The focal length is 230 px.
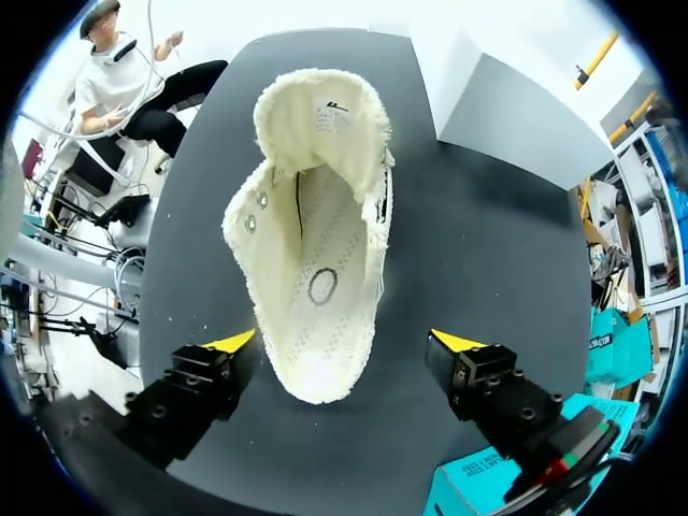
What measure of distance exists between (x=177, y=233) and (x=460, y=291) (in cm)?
31.5

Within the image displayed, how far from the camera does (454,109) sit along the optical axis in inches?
7.45

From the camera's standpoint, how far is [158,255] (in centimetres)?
20.3

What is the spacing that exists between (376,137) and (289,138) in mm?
59

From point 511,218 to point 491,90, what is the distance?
0.509 ft

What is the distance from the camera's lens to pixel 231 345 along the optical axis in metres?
0.086

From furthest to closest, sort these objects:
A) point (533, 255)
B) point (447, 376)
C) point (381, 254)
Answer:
point (533, 255) → point (381, 254) → point (447, 376)

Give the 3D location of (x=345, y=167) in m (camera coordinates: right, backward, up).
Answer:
(0.000, -0.149, 0.062)

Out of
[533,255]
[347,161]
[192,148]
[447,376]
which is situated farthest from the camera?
[192,148]

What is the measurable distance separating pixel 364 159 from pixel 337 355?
0.485 ft

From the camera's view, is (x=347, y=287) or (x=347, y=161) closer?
(x=347, y=161)

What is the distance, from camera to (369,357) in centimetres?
18.7

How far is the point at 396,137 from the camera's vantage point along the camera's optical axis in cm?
24.2

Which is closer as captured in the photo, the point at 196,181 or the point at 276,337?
the point at 276,337

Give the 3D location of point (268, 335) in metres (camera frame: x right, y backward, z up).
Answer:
(-0.051, -0.137, -0.052)

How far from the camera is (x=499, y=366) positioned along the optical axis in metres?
0.062

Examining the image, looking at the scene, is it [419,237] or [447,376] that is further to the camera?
[419,237]

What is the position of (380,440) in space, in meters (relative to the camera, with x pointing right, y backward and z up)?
(0.034, -0.166, -0.180)

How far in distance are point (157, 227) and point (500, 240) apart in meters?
0.416

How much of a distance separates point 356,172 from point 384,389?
18.3 centimetres

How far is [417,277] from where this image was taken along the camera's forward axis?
0.673 feet

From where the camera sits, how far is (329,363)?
0.171 meters

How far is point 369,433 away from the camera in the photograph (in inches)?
6.60
